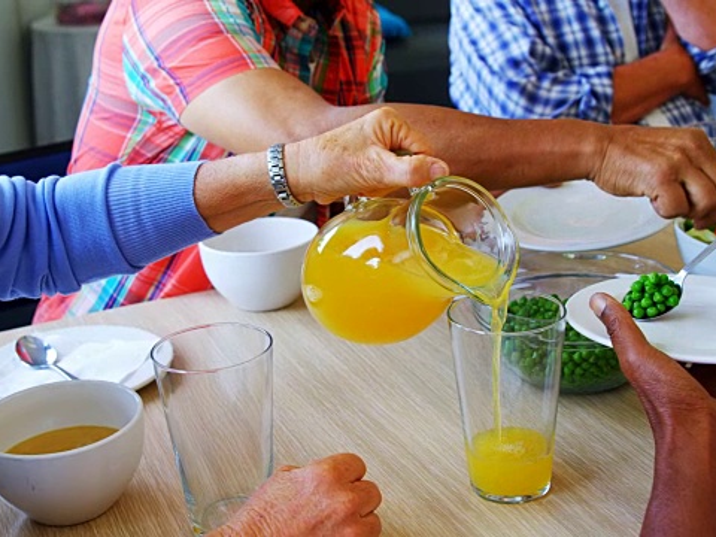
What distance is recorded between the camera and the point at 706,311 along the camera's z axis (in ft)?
3.51

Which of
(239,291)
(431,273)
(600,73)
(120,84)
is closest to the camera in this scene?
(431,273)

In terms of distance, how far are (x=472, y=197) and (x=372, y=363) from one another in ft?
1.06

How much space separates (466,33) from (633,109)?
1.24 ft

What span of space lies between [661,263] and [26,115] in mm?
2613

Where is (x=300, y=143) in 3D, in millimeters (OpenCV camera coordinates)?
(-60, -129, 1068)

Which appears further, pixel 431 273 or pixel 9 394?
pixel 9 394

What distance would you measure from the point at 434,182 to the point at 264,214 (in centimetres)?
32

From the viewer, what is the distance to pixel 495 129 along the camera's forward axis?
133 centimetres

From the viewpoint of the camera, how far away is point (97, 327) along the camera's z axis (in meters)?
1.24

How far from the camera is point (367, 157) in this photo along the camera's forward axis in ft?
3.28

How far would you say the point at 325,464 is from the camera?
85 centimetres

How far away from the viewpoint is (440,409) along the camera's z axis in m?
1.06

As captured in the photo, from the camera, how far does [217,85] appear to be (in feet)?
4.38

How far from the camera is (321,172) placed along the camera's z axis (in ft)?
3.45

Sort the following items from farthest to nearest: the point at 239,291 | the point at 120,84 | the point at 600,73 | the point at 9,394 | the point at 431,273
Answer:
the point at 600,73, the point at 120,84, the point at 239,291, the point at 9,394, the point at 431,273

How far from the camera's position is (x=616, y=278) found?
1.15 metres

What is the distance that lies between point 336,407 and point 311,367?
0.10 meters

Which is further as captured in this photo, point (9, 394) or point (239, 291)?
point (239, 291)

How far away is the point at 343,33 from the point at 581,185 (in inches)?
17.8

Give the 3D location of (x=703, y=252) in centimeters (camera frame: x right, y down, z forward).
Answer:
(39, -2, 115)

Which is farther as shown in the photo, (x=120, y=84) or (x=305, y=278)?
(x=120, y=84)

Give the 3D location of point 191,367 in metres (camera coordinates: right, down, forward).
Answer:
(-0.15, 0.09, 0.92)
